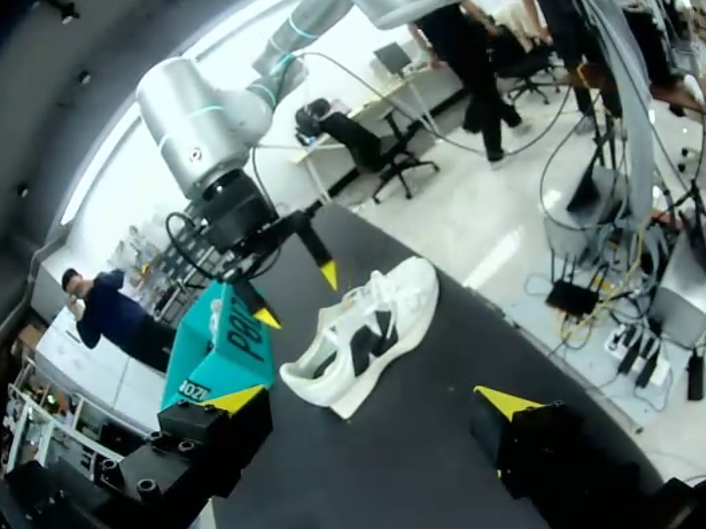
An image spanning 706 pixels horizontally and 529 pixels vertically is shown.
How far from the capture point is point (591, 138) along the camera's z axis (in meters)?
1.383

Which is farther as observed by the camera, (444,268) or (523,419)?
(444,268)

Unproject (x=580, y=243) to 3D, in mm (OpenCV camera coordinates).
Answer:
(818, -94, 780)

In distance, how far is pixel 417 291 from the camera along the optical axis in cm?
38.8

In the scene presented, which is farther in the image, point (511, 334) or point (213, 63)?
point (213, 63)

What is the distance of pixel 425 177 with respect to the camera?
2.423 m

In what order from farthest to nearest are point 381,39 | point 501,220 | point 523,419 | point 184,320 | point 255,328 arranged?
point 381,39 > point 501,220 > point 184,320 > point 255,328 > point 523,419

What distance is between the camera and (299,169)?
3.167 m

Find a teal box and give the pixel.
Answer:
(205, 356)

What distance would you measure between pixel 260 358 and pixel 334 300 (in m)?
0.215

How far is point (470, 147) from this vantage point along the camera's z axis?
7.516 feet

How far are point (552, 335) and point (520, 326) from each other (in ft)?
0.485

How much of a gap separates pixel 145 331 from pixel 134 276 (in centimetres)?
166.9

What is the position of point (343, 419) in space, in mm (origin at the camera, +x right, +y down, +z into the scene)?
(-18, 240, 393)

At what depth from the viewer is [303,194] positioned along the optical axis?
3.312 meters

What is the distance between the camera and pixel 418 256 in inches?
21.36

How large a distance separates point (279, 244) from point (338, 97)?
3.259 metres

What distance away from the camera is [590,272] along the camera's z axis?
820 millimetres
